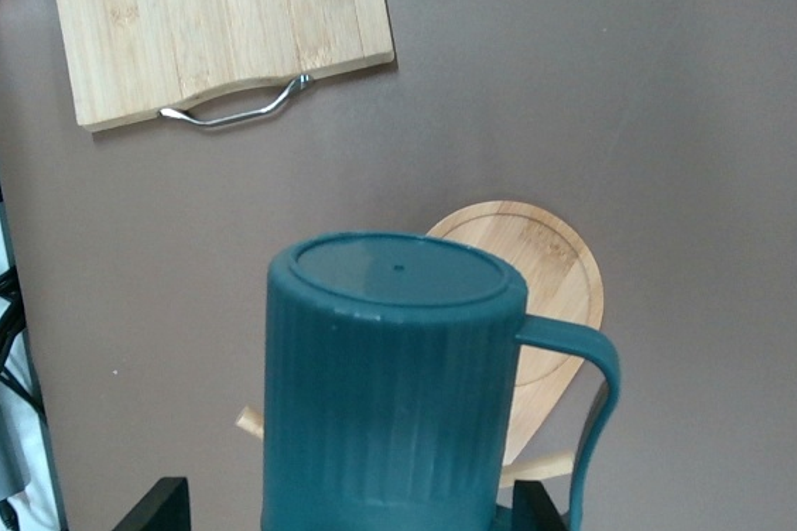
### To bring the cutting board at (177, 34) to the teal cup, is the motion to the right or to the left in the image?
right

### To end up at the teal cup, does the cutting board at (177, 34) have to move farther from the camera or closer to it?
closer

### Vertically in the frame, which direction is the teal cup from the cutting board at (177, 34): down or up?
down

